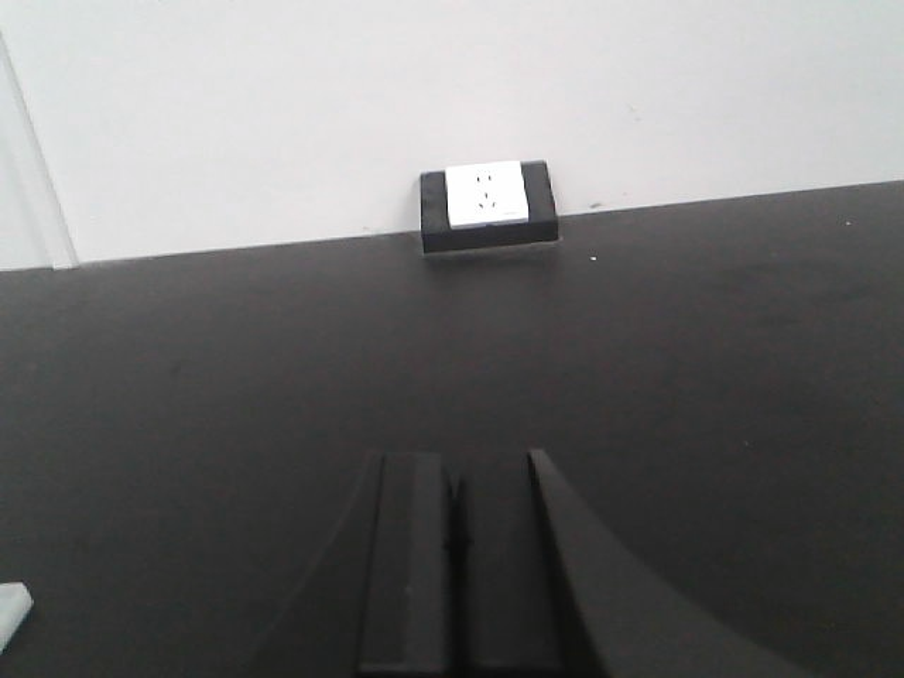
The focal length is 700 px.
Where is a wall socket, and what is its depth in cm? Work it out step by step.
Location: (485, 194)
Endpoints: (446, 198), (525, 190)
Apparent size = sqrt((525 - 446)^2 + (198 - 190)^2) = 79 px
Real size ≈ 8.7 cm
Distance = focal length * real size / apparent size = 700 * 8.7 / 79 = 77.1 cm
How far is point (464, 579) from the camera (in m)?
0.085
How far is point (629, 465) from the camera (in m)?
0.393
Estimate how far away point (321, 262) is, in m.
0.764
